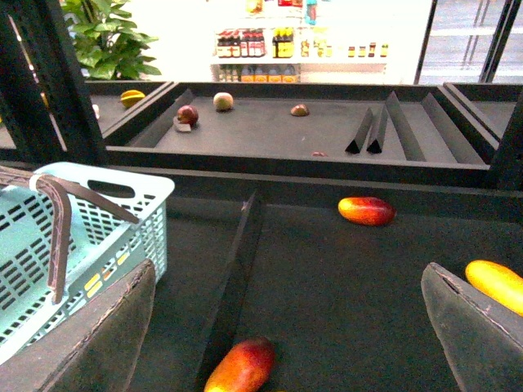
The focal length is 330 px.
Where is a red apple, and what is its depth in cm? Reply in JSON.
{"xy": [188, 113], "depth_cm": 127.1}
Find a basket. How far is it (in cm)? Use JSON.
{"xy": [108, 245], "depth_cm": 43.3}
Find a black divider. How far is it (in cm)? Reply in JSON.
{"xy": [462, 150], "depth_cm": 99.8}
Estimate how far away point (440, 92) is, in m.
1.353
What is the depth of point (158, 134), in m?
1.223
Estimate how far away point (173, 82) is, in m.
1.604
